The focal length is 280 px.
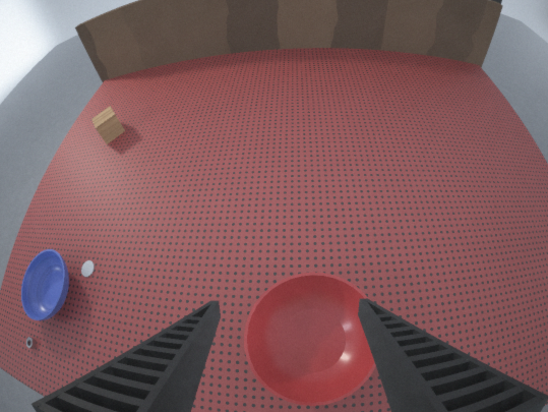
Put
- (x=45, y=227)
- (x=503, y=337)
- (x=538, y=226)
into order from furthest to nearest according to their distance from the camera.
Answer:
(x=45, y=227) > (x=538, y=226) > (x=503, y=337)

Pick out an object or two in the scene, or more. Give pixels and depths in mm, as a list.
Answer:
- block (108, 125): 442 mm
- coin (87, 269): 323 mm
- nut (31, 343): 258 mm
- bowl (308, 340): 254 mm

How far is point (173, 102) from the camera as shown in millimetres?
504

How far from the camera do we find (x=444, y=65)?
0.513 m

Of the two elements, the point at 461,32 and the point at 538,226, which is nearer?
the point at 538,226

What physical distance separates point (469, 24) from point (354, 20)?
290 mm

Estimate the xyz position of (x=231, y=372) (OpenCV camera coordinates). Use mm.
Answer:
(-46, 170, 246)

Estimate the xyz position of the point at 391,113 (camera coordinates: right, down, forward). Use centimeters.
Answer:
(20.0, -15.9, 42.4)

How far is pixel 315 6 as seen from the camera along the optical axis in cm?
48.1

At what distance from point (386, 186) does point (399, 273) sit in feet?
0.394

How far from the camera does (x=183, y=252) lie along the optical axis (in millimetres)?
325

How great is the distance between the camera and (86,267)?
32.4 cm

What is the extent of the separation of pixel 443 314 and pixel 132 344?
35.7 centimetres

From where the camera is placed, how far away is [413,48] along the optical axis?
1.745 ft

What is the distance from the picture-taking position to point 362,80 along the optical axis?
482 mm

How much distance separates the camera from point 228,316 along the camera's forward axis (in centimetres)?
27.9

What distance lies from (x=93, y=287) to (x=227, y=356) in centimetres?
21.0

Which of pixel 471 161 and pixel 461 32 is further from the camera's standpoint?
pixel 461 32
